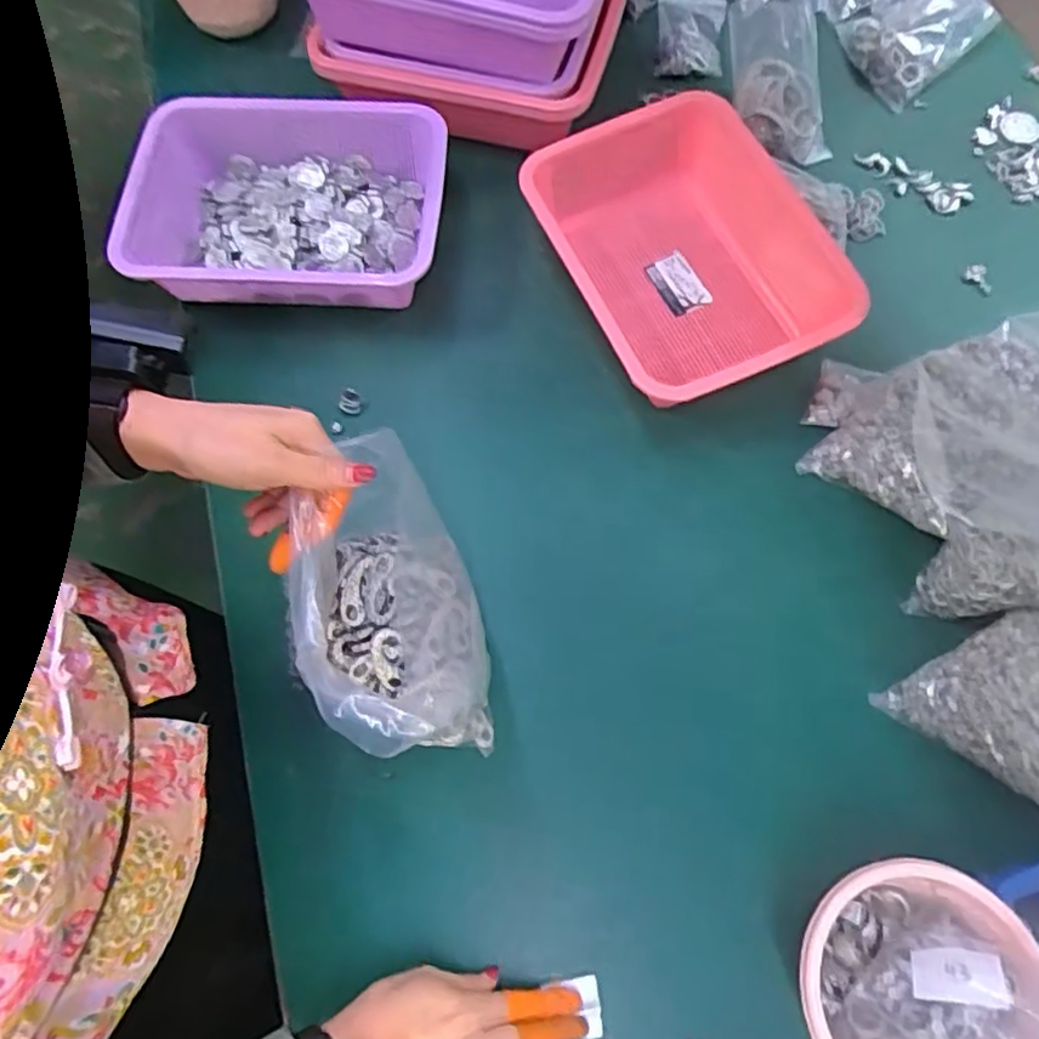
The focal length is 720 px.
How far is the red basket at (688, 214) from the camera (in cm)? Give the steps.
Endpoints: (619, 116), (766, 370)
True size ~ 28.8 cm
Size in pixels = sqrt((766 - 619)**2 + (370 - 116)**2) = 293 px
Distance = focal length * true size / size in pixels = 720 * 28.8 / 293 = 70.8 cm
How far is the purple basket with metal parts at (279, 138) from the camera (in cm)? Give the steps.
Endpoints: (119, 196), (441, 207)
True size ~ 32.7 cm
Size in pixels = sqrt((441 - 119)**2 + (207 - 196)**2) = 322 px
Distance = focal length * true size / size in pixels = 720 * 32.7 / 322 = 73.1 cm
